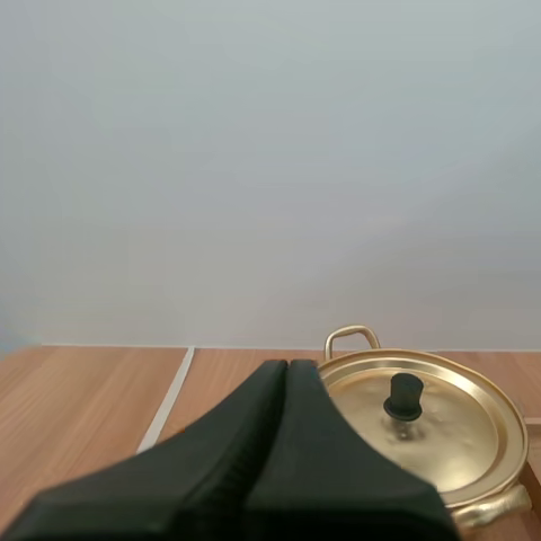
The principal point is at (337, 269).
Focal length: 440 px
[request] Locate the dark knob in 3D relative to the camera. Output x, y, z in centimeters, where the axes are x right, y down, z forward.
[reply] (4.6, 9.6, 30.7)
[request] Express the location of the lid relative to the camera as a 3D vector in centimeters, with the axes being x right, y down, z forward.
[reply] (6.4, 10.3, 31.9)
